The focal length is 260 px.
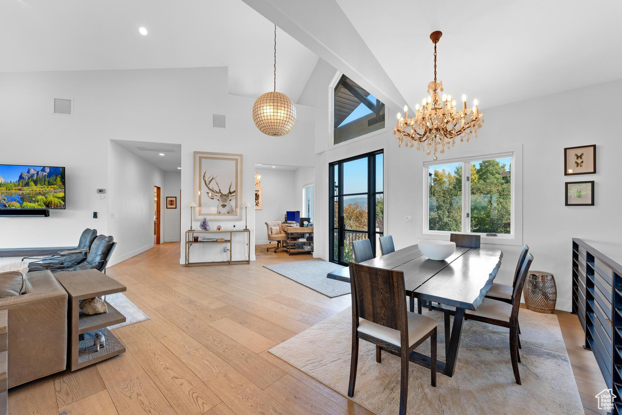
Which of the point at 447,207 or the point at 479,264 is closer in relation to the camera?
the point at 479,264

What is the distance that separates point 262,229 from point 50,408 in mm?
7486

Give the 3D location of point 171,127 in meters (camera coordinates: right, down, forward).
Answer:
(-2.95, -1.69, 5.47)

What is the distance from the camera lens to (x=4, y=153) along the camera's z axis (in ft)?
14.9

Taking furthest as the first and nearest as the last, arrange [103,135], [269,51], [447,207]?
[269,51], [103,135], [447,207]

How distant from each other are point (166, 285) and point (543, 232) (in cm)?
524

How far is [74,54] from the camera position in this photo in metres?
4.56

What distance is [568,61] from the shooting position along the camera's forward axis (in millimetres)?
2516

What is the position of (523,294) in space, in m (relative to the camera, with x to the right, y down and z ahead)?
(2.67, 1.10, 3.26)

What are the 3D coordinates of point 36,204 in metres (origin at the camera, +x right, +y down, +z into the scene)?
(-4.84, -0.05, 4.57)

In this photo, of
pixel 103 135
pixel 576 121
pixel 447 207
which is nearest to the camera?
pixel 576 121

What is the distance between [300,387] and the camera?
1.76m

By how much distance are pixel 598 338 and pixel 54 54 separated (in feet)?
26.3

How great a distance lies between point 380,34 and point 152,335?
3536mm

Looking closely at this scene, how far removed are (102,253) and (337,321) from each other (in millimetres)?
2813

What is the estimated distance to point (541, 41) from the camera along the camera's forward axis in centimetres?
227

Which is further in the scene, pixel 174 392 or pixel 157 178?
pixel 157 178

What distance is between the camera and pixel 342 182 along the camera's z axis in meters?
5.62

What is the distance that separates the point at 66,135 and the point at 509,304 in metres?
7.03

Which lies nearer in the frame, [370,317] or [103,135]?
[370,317]

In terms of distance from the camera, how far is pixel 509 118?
3.35 m

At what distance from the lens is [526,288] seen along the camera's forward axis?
3.15 metres

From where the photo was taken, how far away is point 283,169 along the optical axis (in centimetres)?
916
